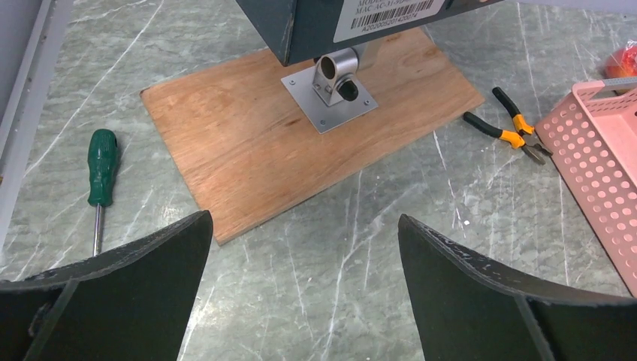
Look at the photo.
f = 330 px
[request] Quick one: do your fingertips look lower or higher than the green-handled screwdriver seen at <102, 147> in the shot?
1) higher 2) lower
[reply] 2
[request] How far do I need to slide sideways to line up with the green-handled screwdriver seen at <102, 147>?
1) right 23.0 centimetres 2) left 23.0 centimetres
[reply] 2
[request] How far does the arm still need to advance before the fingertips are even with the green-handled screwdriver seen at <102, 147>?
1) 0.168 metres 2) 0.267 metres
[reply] 1
